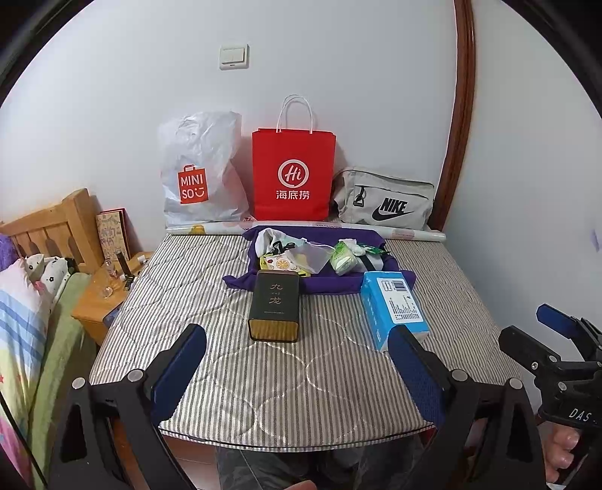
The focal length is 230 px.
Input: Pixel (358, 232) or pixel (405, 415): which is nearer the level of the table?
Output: Pixel (405, 415).
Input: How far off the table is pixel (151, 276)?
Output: 0.000 metres.
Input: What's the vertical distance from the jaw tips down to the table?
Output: 0.240 metres.
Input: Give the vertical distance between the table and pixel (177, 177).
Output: 0.170 metres.
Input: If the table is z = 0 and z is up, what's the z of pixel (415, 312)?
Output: 0.062 metres.
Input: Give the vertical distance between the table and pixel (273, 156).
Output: 0.207 metres.
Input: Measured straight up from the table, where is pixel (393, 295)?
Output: 0.061 metres.
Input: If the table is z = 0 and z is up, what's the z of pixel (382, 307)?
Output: 0.061 metres.
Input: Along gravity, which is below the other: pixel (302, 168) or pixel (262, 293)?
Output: Pixel (262, 293).
